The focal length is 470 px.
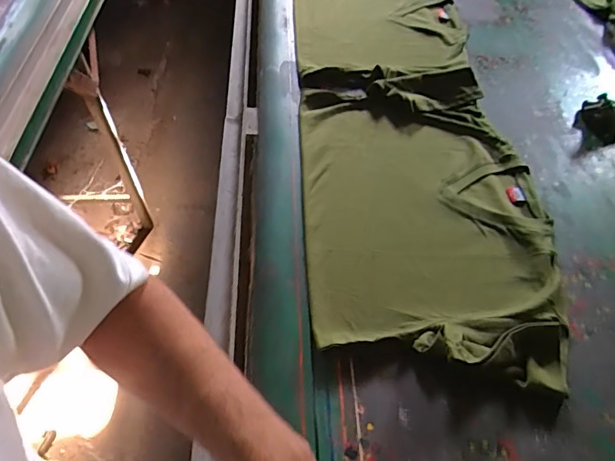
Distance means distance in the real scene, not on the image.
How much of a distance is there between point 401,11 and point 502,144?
0.533m

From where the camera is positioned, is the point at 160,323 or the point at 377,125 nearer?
the point at 160,323

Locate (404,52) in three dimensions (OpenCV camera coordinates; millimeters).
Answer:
(217, -400, 1059)

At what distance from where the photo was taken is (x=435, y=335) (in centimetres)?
60.0

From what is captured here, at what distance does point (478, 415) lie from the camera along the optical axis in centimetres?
55.7

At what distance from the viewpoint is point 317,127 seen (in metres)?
0.865

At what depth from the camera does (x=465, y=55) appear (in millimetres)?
1069

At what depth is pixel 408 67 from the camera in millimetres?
1029

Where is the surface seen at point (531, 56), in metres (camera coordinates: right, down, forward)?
(0.534, -0.416, 1.121)

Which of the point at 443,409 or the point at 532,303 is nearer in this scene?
the point at 443,409

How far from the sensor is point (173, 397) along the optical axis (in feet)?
1.231

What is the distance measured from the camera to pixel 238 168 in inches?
31.04

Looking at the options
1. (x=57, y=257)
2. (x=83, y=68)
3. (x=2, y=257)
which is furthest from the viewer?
(x=83, y=68)

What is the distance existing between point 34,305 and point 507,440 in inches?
20.10

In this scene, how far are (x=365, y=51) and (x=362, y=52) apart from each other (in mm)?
15

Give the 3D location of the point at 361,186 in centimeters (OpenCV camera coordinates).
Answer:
(8.8, -7.1, 76.2)

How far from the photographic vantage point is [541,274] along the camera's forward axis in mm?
686

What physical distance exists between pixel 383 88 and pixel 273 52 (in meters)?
0.273

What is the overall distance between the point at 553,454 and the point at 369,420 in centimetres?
21.0

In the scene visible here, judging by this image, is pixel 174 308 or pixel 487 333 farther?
pixel 487 333

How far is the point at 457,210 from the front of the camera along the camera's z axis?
763 millimetres

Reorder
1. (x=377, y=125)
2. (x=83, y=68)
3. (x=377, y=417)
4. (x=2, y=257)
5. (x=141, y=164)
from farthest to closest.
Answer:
(x=141, y=164), (x=83, y=68), (x=377, y=125), (x=377, y=417), (x=2, y=257)

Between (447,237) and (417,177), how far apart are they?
0.401 feet
